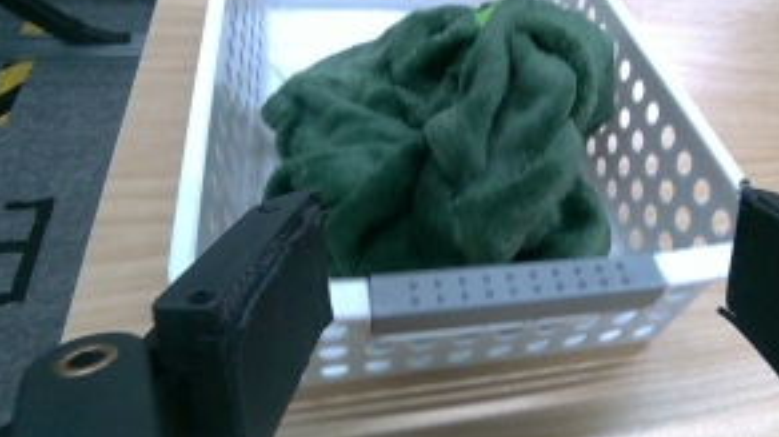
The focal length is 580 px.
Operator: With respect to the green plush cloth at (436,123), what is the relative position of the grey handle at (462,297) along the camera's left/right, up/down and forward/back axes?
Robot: right 0 in, down 2 in, back 2 in
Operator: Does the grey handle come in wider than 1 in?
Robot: nope
